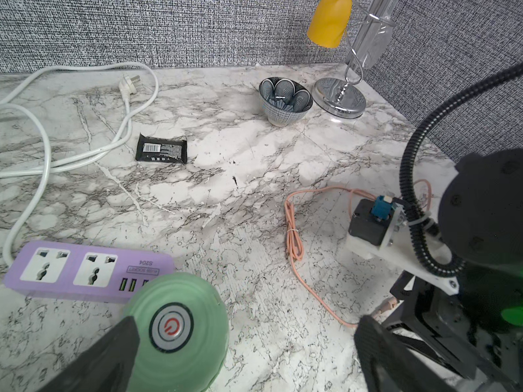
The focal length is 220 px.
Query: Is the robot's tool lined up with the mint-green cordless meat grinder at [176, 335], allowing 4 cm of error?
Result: no
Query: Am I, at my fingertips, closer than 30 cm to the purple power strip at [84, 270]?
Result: yes
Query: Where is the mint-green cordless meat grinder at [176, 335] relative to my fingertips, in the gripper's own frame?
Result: left 4.4 cm; down 5.1 cm; forward 2.9 cm
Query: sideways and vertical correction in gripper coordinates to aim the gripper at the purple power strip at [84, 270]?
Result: left 16.5 cm; down 7.5 cm
